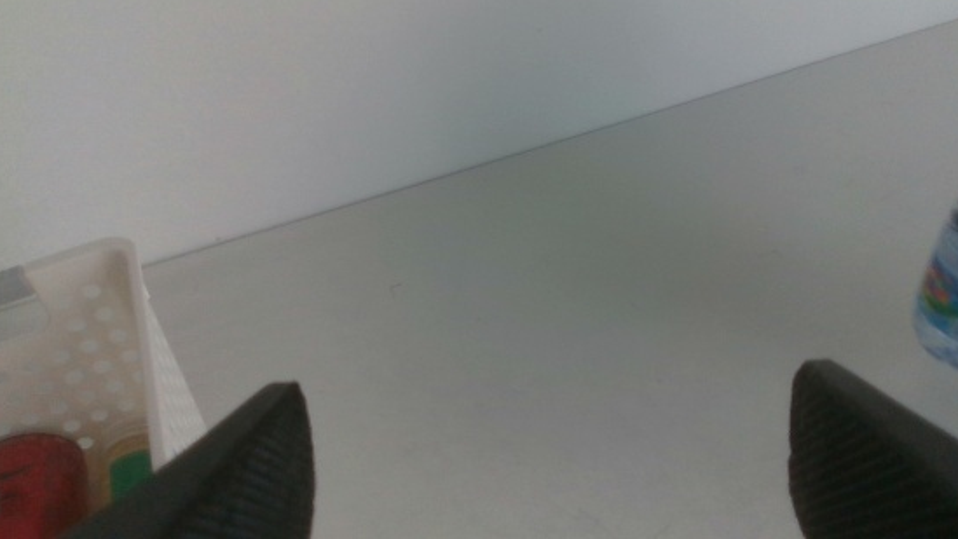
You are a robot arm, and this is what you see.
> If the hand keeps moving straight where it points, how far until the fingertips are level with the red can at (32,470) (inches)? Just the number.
9.6
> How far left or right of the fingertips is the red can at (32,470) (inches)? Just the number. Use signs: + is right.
-10.5
